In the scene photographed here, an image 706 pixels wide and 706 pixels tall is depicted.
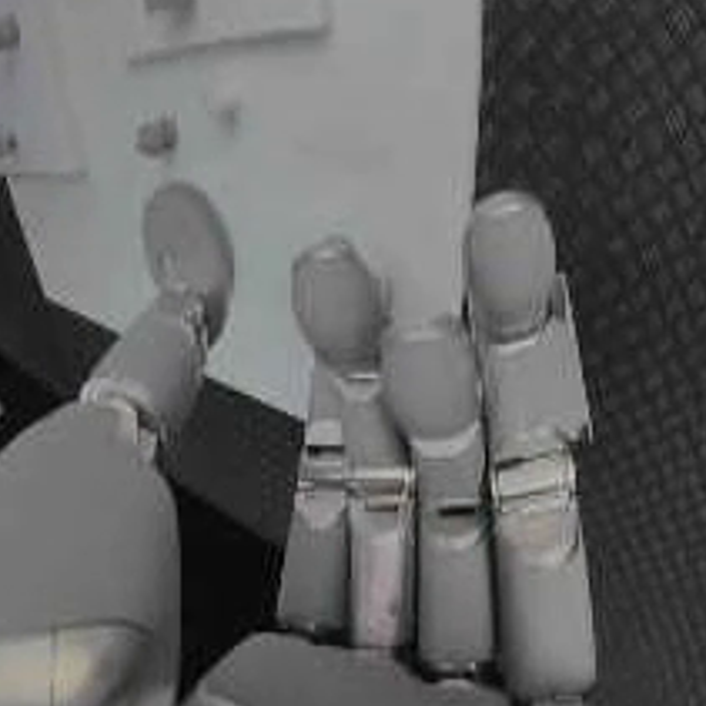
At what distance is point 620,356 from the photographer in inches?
6.00

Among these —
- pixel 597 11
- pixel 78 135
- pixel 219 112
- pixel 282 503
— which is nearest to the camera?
pixel 597 11

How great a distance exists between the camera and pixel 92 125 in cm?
22.6

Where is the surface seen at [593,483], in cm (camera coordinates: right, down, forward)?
(10.6, 4.3, 18.3)

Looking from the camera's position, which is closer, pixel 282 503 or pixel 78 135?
pixel 78 135

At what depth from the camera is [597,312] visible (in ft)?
0.495

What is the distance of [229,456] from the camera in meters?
0.326

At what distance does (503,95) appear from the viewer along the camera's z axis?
13.5 centimetres

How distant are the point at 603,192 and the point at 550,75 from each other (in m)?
0.033

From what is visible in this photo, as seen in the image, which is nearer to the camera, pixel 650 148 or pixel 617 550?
pixel 650 148

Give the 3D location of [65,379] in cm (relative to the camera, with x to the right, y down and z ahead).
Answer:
(-34.1, 2.3, 47.1)

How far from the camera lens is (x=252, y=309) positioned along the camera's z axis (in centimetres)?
23.6

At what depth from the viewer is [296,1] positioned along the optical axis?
0.139 m

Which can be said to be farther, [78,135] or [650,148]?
[78,135]

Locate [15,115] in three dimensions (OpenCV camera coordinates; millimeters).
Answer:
(-223, -135, 238)

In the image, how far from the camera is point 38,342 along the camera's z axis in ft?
1.538

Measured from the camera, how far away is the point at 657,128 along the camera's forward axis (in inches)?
4.57

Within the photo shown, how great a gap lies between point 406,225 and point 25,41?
9.38 inches

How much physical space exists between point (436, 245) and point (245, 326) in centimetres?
12.0

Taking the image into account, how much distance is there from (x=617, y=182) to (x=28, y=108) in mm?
316

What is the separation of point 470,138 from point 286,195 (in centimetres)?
8.3

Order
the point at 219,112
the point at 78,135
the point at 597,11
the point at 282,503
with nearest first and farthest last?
the point at 597,11, the point at 219,112, the point at 78,135, the point at 282,503
